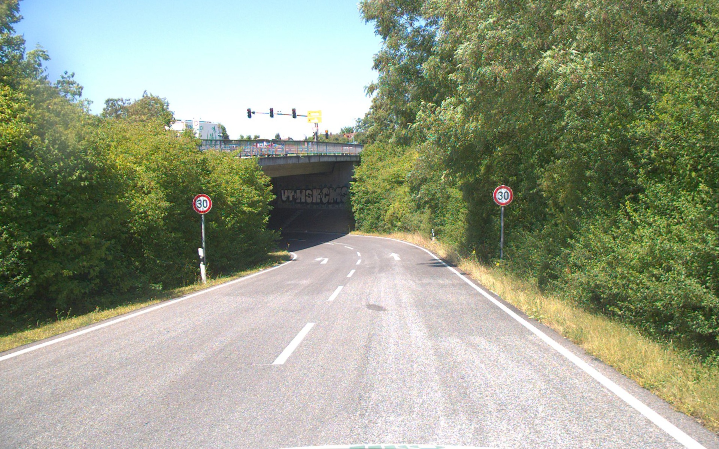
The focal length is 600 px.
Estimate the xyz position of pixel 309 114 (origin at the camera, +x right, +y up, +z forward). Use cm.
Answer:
(-732, 1343, 7983)

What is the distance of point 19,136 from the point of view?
10.6m

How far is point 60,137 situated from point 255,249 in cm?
1649

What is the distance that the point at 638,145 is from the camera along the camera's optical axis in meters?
9.41

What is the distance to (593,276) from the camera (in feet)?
30.0

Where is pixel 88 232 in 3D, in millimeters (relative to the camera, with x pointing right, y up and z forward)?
(-5699, -234, 12464)

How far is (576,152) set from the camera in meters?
11.2

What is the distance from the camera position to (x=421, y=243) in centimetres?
3659

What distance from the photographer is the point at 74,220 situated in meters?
12.2

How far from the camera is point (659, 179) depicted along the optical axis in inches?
359

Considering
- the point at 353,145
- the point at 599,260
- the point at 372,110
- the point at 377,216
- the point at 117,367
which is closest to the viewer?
the point at 117,367

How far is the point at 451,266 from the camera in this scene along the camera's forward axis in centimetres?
2097

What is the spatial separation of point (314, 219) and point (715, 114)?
52671 millimetres

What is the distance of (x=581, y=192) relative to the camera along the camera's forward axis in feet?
42.5

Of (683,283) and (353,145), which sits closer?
(683,283)

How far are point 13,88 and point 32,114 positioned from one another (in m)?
2.26

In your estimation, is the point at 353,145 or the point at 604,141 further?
the point at 353,145

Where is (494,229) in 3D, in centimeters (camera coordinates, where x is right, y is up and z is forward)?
(423, -26, 1984)

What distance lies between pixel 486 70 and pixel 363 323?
4830 millimetres

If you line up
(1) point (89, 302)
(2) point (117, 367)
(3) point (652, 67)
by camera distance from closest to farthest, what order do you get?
(2) point (117, 367) → (3) point (652, 67) → (1) point (89, 302)

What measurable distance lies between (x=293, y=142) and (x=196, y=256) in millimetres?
23661

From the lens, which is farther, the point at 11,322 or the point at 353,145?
the point at 353,145

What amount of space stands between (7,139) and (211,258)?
11.6 meters
